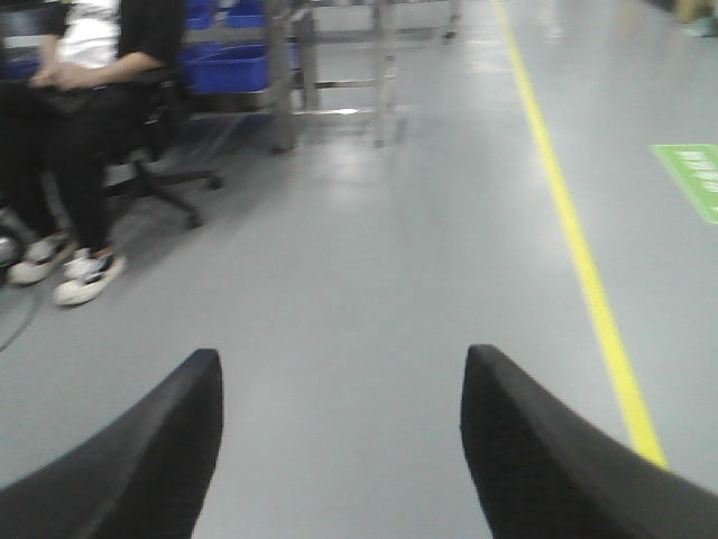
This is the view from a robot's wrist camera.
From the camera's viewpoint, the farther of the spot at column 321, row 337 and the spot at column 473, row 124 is the spot at column 473, row 124.
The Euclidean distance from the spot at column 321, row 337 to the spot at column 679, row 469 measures 0.9 m.
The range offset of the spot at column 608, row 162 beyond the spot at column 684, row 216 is 0.5 m.
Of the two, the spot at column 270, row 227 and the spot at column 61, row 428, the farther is the spot at column 270, row 227.
